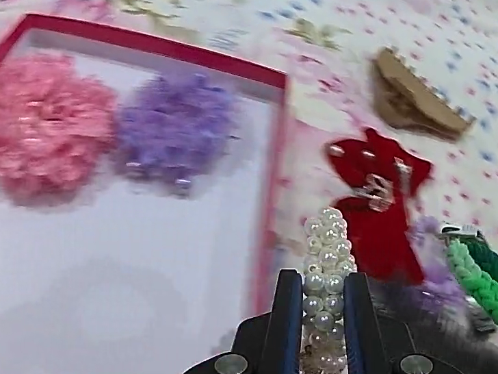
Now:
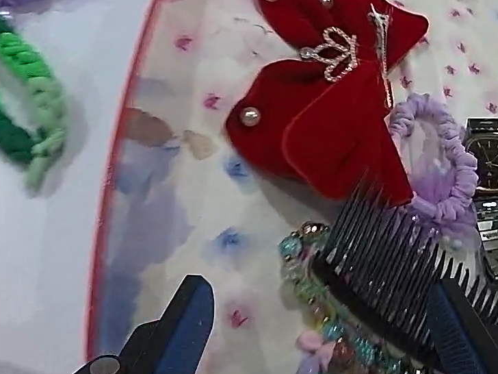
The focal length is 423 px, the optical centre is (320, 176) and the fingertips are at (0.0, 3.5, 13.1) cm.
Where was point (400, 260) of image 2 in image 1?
[418, 317]
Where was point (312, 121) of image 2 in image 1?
[366, 237]
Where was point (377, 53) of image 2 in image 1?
[401, 191]
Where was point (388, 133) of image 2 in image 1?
[408, 242]
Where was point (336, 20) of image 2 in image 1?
[375, 168]
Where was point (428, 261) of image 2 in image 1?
[433, 320]
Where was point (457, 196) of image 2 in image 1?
[452, 280]
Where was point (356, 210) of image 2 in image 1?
[392, 290]
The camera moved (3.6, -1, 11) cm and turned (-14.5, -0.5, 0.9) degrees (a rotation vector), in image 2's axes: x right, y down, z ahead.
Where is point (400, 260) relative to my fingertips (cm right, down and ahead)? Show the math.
In image 1: (418, 317)
Lens distortion: too large to triangulate
Estimated depth: about 15.8 cm
Right of the camera = (x - centre x) * depth / focal length = (400 - 320) * 15.8 / 423 = 3.0 cm
Down from the camera = (y - centre y) * depth / focal length = (260 - 176) * 15.8 / 423 = 3.1 cm
From the fingertips = (right, down, depth) - fingertips = (3.0, 3.1, 15.8) - (0.0, 3.5, 13.1) = (3.0, -0.4, 2.7) cm
Between the fingers? no
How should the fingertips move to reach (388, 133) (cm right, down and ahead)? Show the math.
In image 1: (408, 242)
Lens distortion: too large to triangulate
Estimated depth: about 17.6 cm
Right of the camera = (x - centre x) * depth / focal length = (388 - 320) * 17.6 / 423 = 2.8 cm
Down from the camera = (y - centre y) * depth / focal length = (133 - 176) * 17.6 / 423 = -1.8 cm
From the fingertips = (right, down, depth) - fingertips = (2.8, -1.8, 17.6) - (0.0, 3.5, 13.1) = (2.8, -5.3, 4.5) cm
Between the fingers? no
